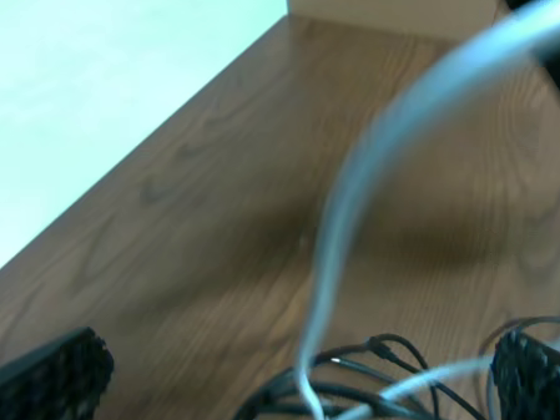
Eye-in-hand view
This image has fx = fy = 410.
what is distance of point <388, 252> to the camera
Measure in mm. Depth: 450 mm.
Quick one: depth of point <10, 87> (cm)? About 43.9 cm from the camera.
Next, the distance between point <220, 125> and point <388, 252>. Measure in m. The distance is about 0.340 m.
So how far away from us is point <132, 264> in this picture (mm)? Looks like 476 mm.
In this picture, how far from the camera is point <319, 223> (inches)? About 19.2 in.
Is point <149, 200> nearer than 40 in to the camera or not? Yes
